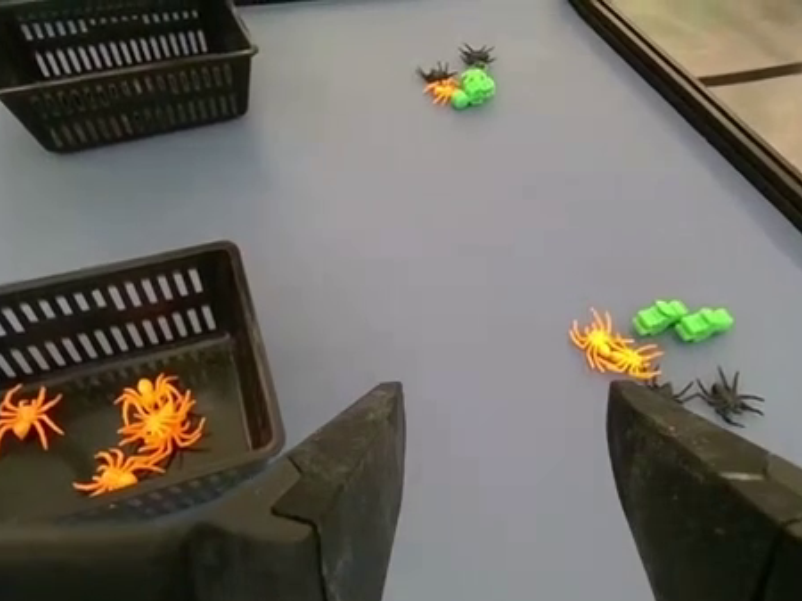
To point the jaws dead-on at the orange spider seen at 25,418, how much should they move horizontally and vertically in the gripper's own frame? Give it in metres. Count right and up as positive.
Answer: (-0.198, -0.075)
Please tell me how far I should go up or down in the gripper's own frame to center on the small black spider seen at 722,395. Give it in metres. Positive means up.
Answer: -0.089
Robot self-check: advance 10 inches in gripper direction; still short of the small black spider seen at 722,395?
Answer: Nope
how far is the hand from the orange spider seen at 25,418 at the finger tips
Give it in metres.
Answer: 0.245
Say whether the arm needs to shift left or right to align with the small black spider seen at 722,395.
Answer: right
